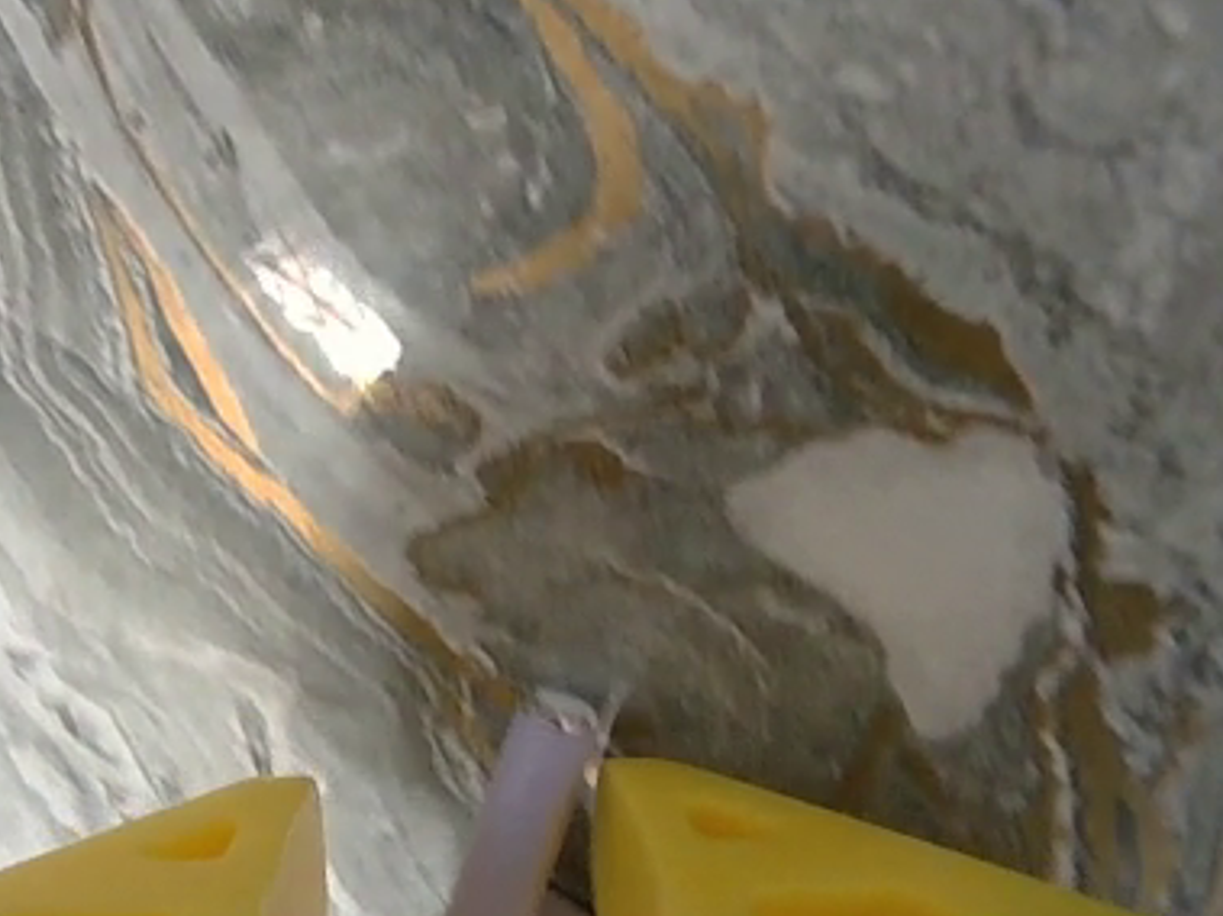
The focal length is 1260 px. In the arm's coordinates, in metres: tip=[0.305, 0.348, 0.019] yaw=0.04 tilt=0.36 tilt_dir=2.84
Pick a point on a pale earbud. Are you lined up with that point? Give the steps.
Pale earbud: at (517, 862)
Going straight down, the gripper lands at: (460, 823)
Error right in the image: about 0.005 m
Error up in the image: about -0.001 m
Image right, in the arm's axes = (cos(yaw), sin(yaw)) = (cos(0.04), sin(0.04)) = (0.999, 0.040)
Image up, in the arm's axes = (-sin(yaw), cos(yaw)) = (-0.040, 0.999)
Move = error right * image right + error up * image up = 0.005 * (0.999, 0.040) + (-0.001) * (-0.040, 0.999) = (0.005, -0.001) m
Target = tip + move = (0.305, 0.348) + (0.005, -0.001) = (0.310, 0.347) m
Distance to move = sqrt(0.005^2 + (-0.001)^2) = 0.005 m
Lined up (within 0.02 m)? 0.005 < 0.02, so yes
